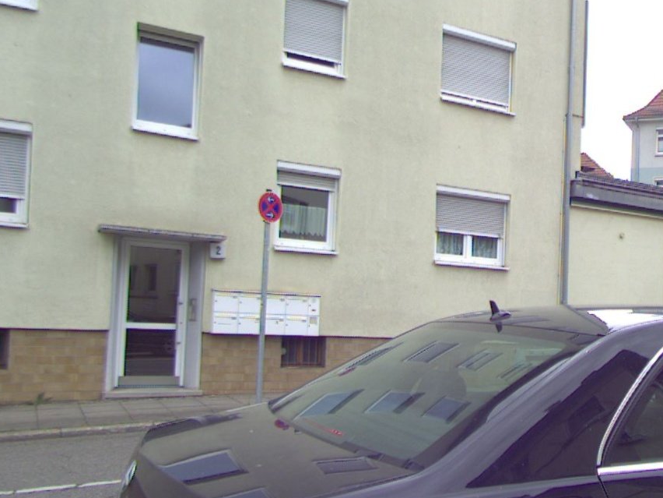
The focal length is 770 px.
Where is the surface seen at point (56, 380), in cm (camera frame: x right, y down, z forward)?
(-380, 182, 1187)

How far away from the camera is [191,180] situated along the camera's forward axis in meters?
12.6

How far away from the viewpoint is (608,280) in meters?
15.6

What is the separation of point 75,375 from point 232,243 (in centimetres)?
288

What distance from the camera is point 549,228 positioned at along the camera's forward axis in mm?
15039

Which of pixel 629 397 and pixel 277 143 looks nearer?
pixel 629 397

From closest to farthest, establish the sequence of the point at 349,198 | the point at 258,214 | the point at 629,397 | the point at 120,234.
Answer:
1. the point at 629,397
2. the point at 258,214
3. the point at 120,234
4. the point at 349,198

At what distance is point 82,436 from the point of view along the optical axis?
30.3 ft

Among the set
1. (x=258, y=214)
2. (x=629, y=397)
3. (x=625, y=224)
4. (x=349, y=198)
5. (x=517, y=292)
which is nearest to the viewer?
(x=629, y=397)

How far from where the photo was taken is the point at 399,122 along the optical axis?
550 inches

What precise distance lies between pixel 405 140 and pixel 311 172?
1812mm

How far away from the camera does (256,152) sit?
1300cm

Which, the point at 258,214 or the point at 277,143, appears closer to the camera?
the point at 258,214

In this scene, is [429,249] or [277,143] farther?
[429,249]

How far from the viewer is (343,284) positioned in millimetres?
13399

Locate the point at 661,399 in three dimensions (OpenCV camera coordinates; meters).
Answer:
(1.49, 0.65, 3.25)

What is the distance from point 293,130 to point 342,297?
9.09 ft

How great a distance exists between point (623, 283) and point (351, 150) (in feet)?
21.9

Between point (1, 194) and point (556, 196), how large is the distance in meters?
9.50

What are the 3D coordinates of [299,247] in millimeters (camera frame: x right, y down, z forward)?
(-488, -19, 13171)

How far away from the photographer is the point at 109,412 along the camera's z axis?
10.3 m

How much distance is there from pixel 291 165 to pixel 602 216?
22.1 feet

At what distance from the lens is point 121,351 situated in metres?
13.9
